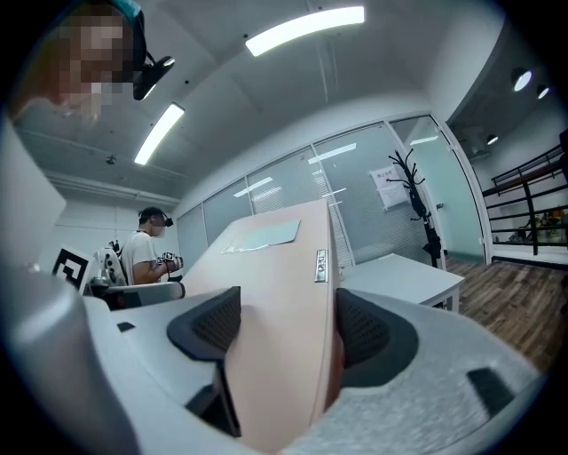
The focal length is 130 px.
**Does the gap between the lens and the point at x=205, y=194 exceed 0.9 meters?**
yes

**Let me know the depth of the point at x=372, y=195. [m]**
about 1.32 meters

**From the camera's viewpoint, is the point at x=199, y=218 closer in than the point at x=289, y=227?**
no

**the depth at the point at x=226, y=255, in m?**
about 0.14 meters

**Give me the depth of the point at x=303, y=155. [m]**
about 1.66 meters

